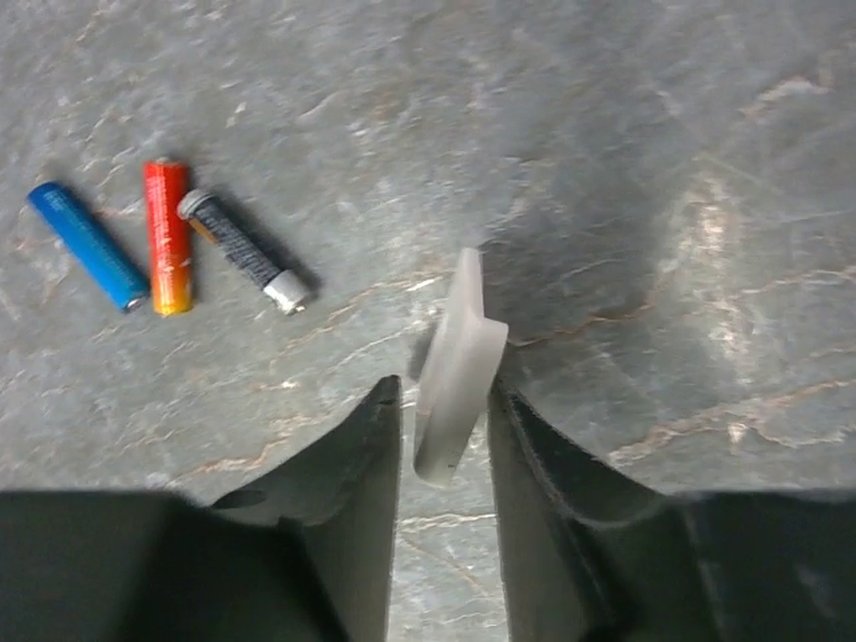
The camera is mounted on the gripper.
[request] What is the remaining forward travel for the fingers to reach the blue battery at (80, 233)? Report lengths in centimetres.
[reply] 4.6
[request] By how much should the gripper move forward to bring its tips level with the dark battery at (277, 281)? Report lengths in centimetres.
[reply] 2.5
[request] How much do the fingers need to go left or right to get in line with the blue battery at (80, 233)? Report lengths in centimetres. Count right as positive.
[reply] -10.7
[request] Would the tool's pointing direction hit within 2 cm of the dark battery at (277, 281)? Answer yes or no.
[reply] no
